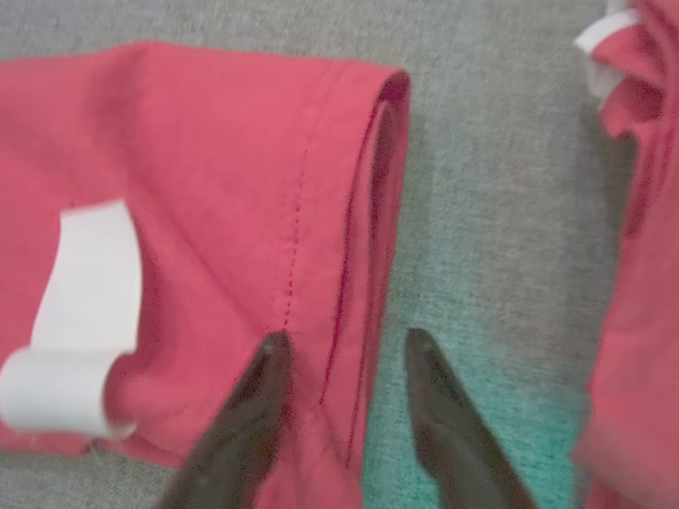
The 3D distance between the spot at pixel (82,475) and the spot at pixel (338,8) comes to 0.15 metres.
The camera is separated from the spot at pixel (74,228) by 0.12 metres.
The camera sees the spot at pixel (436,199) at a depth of 0.12 metres.
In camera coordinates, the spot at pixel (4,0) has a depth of 0.17 metres.
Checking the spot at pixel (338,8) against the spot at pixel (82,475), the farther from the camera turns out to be the spot at pixel (338,8).
